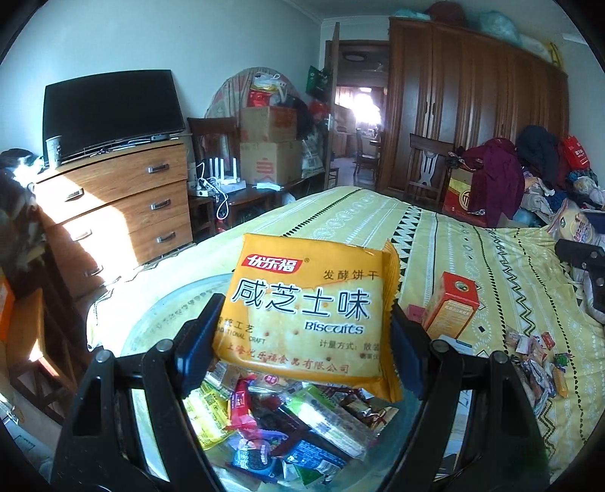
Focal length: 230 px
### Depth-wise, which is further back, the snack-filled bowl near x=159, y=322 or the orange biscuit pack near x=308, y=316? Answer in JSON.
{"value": "snack-filled bowl"}

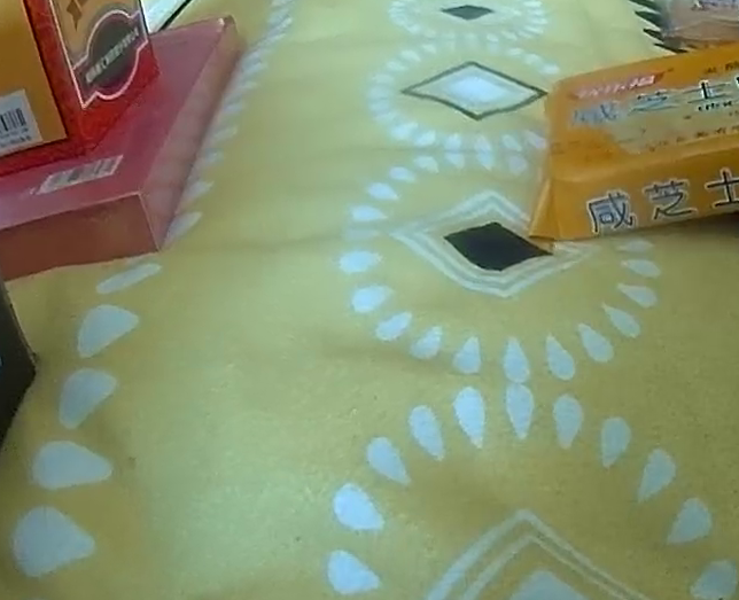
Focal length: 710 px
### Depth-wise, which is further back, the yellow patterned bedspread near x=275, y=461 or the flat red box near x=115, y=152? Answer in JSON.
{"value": "flat red box"}

